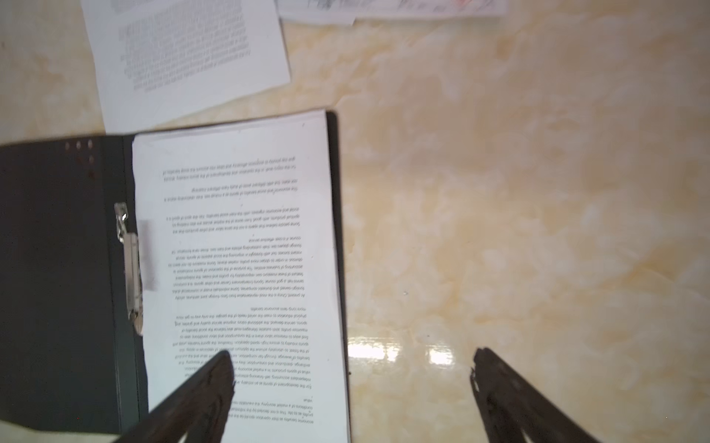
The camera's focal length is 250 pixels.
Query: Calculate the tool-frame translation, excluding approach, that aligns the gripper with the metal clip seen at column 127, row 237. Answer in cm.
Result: 21.6 cm to the left and 3.2 cm down.
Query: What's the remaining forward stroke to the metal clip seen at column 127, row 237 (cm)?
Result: Approximately 14.8 cm.
